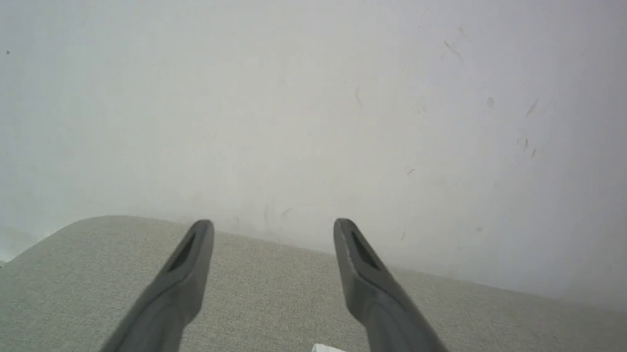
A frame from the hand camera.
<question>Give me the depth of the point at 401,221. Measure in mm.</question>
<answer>592 millimeters from the camera.</answer>
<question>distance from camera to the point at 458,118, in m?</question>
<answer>Close to 0.519 meters.</answer>
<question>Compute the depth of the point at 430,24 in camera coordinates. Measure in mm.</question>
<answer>Roughly 475 millimeters.</answer>
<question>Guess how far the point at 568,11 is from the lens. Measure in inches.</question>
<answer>Roughly 18.1 inches.</answer>
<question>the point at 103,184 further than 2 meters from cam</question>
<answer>No.</answer>
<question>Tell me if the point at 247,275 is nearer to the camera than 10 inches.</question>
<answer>No.</answer>
